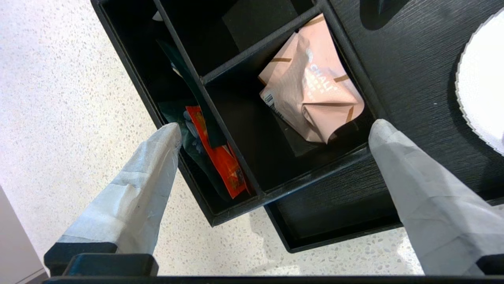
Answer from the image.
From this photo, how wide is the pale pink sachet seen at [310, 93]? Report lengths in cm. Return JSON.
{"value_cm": 5.9}
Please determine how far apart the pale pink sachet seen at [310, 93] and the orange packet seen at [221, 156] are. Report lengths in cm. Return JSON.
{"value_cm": 6.6}
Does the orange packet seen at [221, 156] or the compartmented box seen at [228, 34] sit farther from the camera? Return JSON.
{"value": "compartmented box"}
